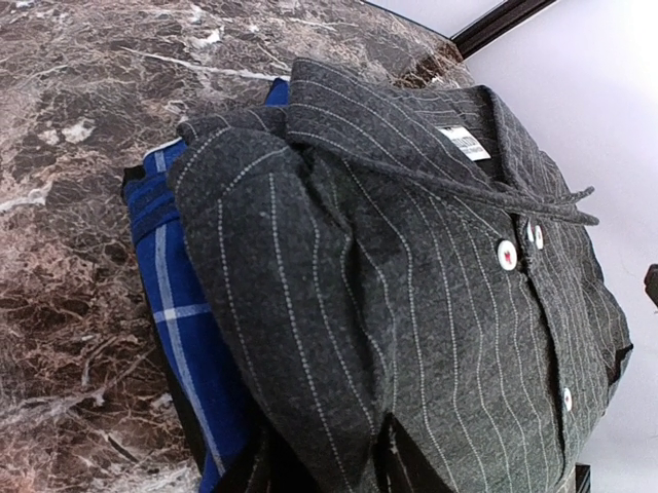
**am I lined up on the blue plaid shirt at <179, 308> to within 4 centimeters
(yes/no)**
no

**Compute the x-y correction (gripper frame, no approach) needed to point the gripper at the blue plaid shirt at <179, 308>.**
It's 0.039 meters left and 0.038 meters up in the gripper's frame.

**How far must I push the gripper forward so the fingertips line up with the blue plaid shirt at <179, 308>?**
Close to 0.009 meters.

